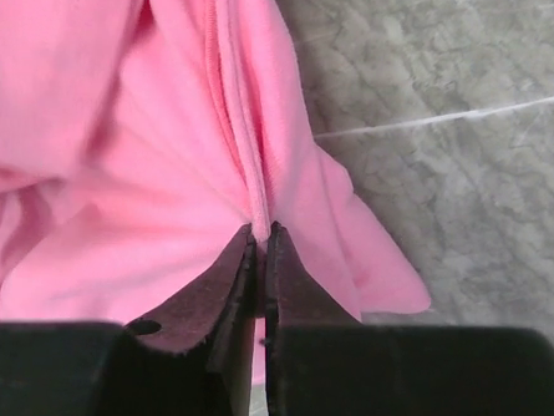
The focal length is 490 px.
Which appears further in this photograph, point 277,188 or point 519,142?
point 519,142

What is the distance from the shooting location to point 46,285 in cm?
20.4

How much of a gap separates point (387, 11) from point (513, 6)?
4.8 cm

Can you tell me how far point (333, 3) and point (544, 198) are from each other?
12.3 centimetres

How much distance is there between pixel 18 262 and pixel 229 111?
5.78 inches

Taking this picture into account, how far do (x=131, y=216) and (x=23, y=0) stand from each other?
84 mm

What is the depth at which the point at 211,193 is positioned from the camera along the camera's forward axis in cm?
17.2

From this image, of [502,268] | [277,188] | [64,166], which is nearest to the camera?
[277,188]

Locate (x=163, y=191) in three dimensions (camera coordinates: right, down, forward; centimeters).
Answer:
(-4.2, -0.6, 18.2)

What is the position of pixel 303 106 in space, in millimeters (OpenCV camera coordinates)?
(8, -33, 156)

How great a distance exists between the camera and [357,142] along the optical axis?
0.213 m

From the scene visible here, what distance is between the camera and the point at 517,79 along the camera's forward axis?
7.57 inches

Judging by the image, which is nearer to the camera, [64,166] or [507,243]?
[64,166]

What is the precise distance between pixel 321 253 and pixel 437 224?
0.249ft

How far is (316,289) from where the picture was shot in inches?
3.75

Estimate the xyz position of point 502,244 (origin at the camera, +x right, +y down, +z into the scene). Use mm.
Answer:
(102, 16, 220)

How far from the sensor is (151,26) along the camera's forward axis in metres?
0.160

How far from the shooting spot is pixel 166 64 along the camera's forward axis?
6.24 inches

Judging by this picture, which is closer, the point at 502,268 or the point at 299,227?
the point at 299,227

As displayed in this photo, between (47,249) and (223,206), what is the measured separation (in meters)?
0.087

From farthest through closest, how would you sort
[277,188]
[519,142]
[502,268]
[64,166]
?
[502,268] > [519,142] > [64,166] > [277,188]

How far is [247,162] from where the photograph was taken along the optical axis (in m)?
0.146

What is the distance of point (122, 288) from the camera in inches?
7.62
